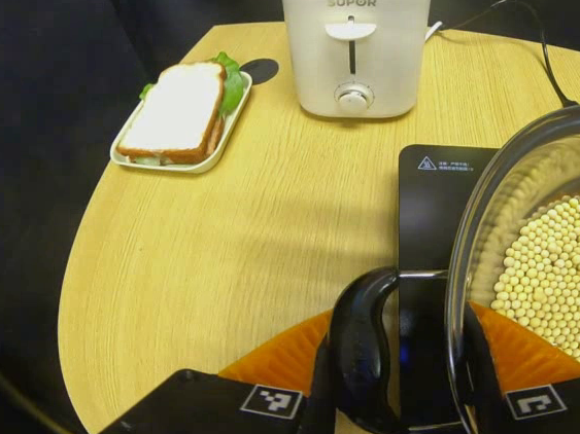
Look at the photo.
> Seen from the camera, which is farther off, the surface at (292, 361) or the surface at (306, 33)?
The surface at (306, 33) is further away.
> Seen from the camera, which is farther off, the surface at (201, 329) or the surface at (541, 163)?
The surface at (201, 329) is further away.
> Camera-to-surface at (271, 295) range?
Its depth is about 24 centimetres.
